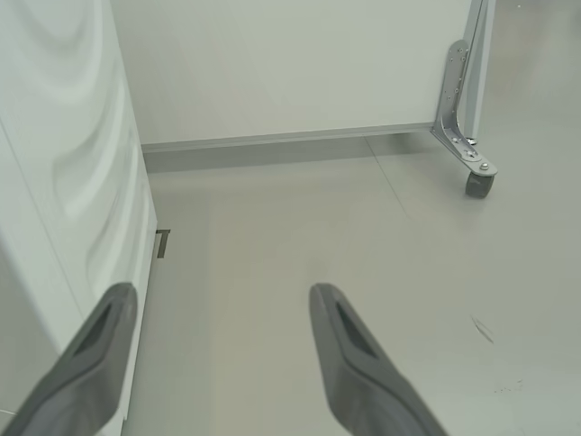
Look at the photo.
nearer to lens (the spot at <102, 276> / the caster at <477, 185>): The spot at <102, 276>.
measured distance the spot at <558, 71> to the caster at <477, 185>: 34.8 inches.
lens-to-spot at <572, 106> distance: 50.5 inches.
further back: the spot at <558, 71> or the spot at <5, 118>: The spot at <558, 71>.
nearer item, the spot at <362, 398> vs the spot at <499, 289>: The spot at <362, 398>.
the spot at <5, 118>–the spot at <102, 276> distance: 7.9 inches.
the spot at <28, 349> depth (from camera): 11.5 inches.
